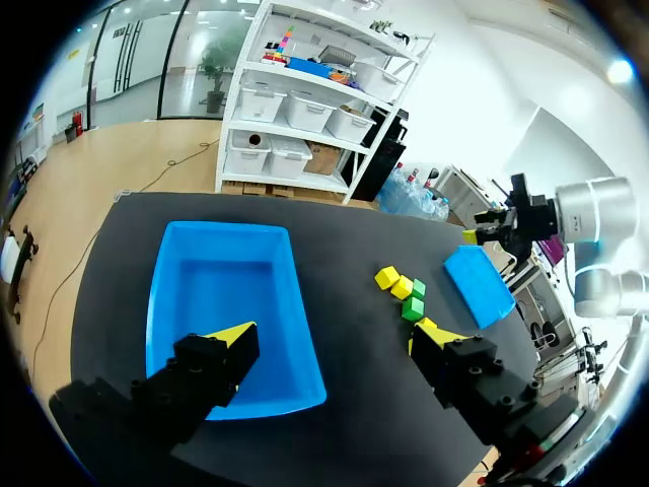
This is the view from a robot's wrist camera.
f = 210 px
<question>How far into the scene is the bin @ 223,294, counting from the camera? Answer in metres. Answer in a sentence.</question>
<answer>Relative to the camera, the bin @ 223,294 sits at a depth of 0.259 m.</answer>
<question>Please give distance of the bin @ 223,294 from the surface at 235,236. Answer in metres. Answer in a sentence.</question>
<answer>The surface at 235,236 lies at a distance from the bin @ 223,294 of about 0.081 m.</answer>
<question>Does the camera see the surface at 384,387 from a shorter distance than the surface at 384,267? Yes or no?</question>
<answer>yes</answer>
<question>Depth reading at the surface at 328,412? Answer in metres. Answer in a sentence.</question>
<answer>The picture puts the surface at 328,412 at a depth of 0.209 m.</answer>
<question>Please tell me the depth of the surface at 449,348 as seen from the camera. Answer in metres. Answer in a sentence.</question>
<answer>The surface at 449,348 has a depth from the camera of 0.068 m.</answer>
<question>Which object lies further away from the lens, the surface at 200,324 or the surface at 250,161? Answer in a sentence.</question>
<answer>Between the surface at 250,161 and the surface at 200,324, the one that lies farther from the camera is the surface at 250,161.</answer>
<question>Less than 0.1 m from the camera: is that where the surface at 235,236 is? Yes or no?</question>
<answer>no</answer>
